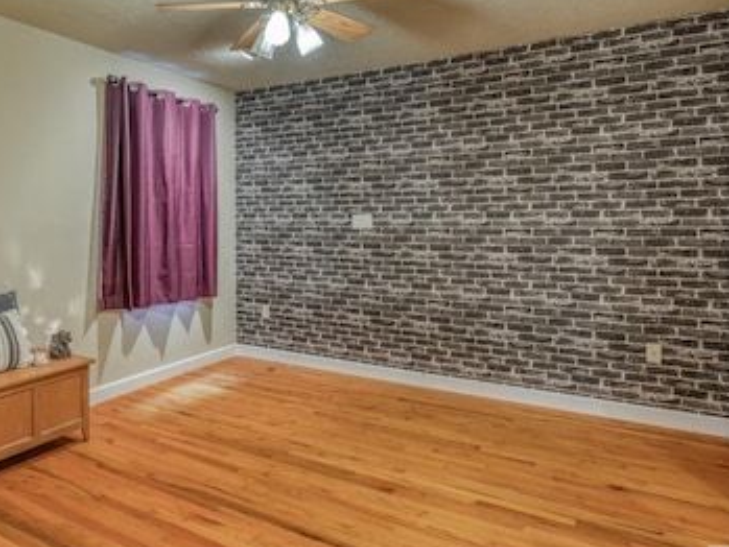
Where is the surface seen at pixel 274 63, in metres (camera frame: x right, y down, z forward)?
(-0.73, -1.68, 4.26)

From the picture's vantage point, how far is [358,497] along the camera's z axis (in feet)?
9.19

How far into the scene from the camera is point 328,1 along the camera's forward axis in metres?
2.39

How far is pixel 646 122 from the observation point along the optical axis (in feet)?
12.9

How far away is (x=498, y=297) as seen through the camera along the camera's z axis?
441cm

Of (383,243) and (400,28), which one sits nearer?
(400,28)

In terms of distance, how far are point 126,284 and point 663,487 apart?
3.39 metres

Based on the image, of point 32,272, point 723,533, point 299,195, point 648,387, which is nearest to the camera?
point 723,533

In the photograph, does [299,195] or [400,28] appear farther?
[299,195]

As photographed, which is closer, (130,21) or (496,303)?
(130,21)

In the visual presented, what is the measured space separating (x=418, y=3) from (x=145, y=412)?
10.3ft

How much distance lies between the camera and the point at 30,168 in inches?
126

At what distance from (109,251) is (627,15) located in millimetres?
3712

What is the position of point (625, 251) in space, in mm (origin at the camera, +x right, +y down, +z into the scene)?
(1638, -174, 4056)

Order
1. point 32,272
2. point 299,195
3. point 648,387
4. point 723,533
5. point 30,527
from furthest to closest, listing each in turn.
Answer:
point 299,195 > point 648,387 > point 32,272 > point 723,533 > point 30,527

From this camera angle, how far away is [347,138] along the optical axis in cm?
475

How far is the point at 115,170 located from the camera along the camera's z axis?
374cm

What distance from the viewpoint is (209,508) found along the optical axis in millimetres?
2563

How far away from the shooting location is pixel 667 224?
3947mm

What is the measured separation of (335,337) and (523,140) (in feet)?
7.16

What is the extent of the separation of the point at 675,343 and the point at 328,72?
122 inches

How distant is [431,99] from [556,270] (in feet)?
5.11

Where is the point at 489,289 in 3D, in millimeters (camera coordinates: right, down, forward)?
(872, 90, 4435)
